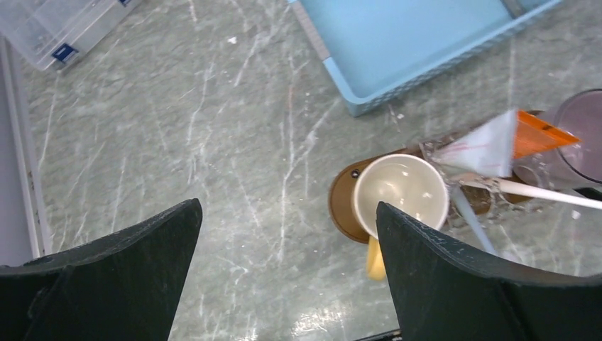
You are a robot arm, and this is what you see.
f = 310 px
> How far ahead of the fingertips, along the gripper's axis, is the dark brown oblong tray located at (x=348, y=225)?
A. 1.7in
B. 4.0in
C. 2.7in
D. 6.2in
B.
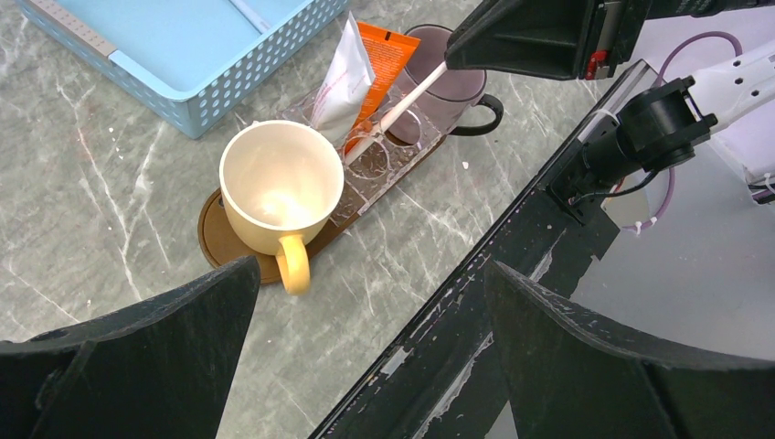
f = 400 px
> How far ahead of the fingertips, along the gripper's axis, is the purple mug located at (x=453, y=84)?
A. 22.3in
B. 11.0in
C. 31.9in
D. 15.6in
B.
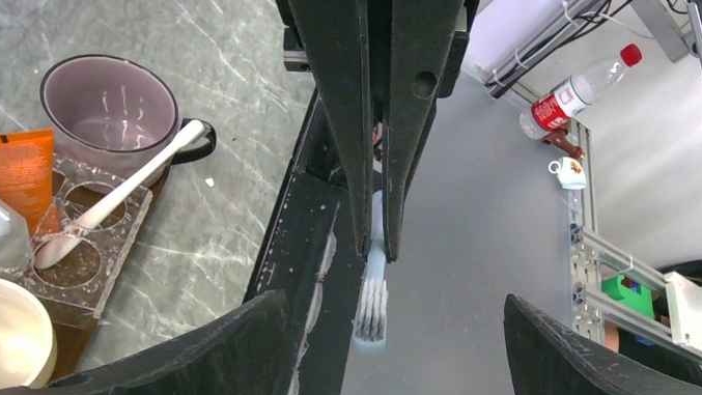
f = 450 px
> How far ahead of the fingertips, along the gripper's axis, is the mauve mug?
A. 5.3in
B. 10.4in
C. 39.9in
D. 20.3in
B.
